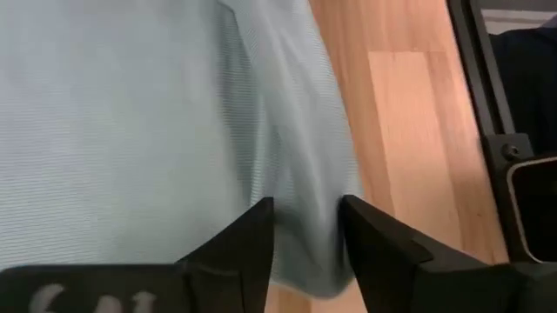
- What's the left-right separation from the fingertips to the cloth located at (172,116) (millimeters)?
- Approximately 59 mm left.
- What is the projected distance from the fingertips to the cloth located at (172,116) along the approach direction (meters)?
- The cloth located at (172,116) is 0.028 m ahead.
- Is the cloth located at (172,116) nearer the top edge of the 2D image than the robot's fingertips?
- Yes.
